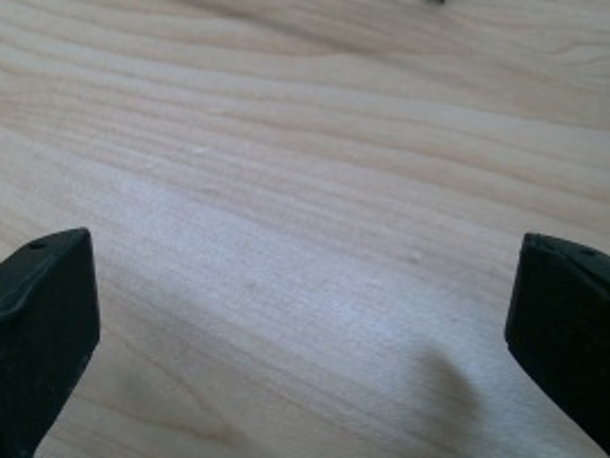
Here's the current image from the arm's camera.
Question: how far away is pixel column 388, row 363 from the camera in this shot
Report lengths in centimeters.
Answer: 11.3 cm

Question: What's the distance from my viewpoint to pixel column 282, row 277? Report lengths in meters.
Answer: 0.121 m

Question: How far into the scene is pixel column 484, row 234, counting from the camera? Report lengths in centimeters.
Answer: 13.2 cm

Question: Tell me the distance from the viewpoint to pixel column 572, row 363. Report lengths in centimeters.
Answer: 8.0 cm

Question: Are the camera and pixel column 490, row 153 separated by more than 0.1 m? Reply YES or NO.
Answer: YES

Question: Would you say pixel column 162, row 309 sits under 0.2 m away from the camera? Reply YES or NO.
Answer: YES

